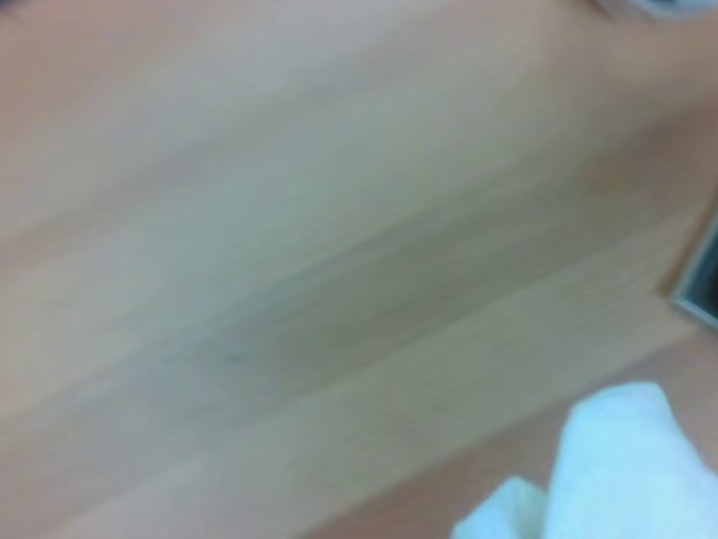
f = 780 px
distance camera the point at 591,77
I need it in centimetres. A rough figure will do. About 32 centimetres
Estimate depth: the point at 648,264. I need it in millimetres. About 324 millimetres
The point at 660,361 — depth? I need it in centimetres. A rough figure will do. About 33 centimetres
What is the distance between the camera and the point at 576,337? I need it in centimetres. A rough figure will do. About 32 centimetres
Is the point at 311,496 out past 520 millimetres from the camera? No
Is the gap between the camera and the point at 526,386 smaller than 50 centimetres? Yes
